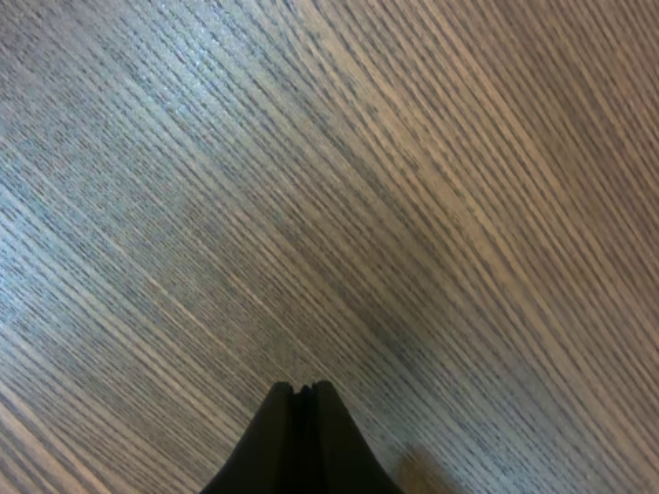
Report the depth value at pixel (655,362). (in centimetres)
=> 14.6 cm
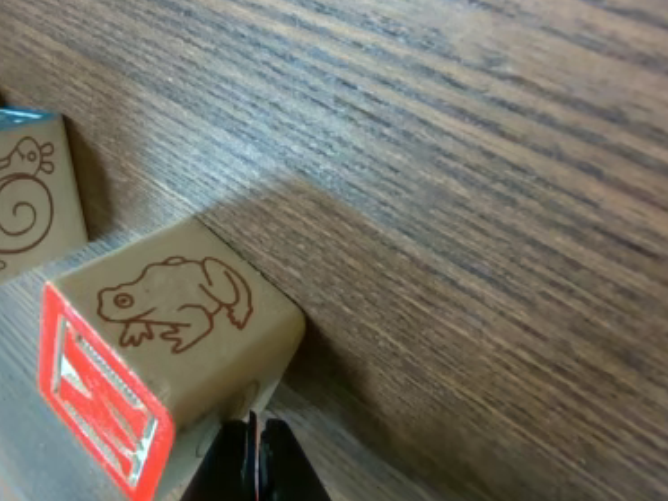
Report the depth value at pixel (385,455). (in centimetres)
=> 10.1 cm
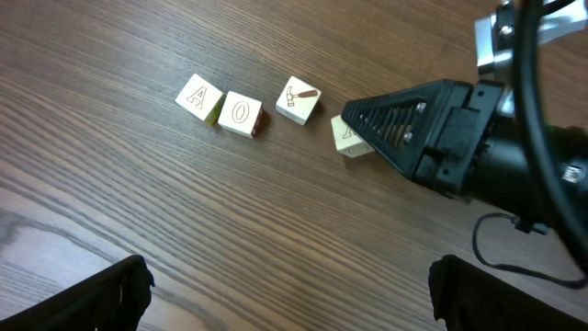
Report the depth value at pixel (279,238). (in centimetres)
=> 28.6 cm
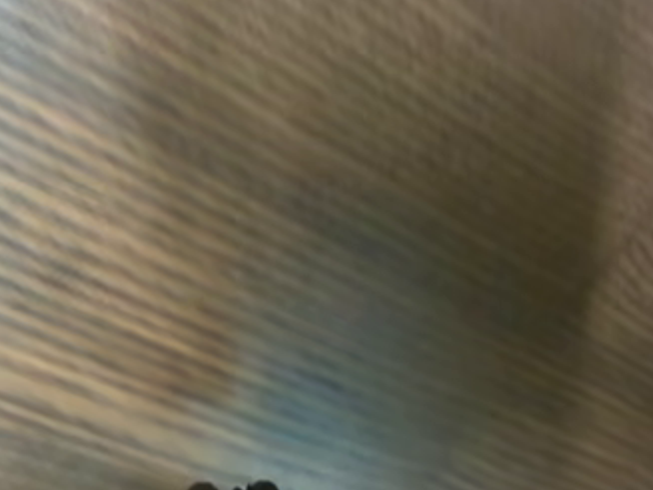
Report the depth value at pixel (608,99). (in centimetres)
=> 10.2 cm
